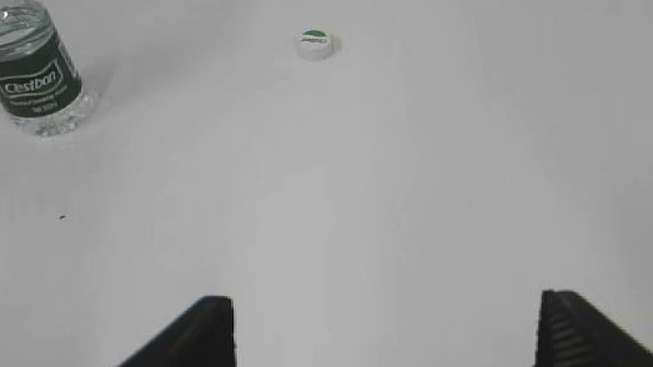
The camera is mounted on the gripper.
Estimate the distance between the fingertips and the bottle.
roughly 42.6 centimeters
